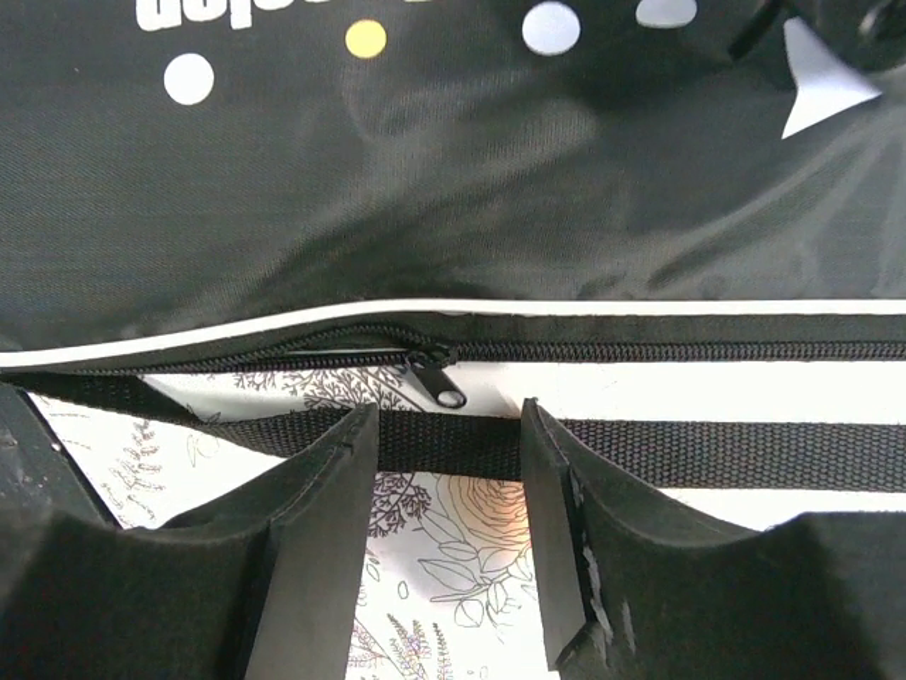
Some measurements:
tool tip to the bag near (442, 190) along axis (m): 0.048
lateral move to align with the bag (m): left 0.002
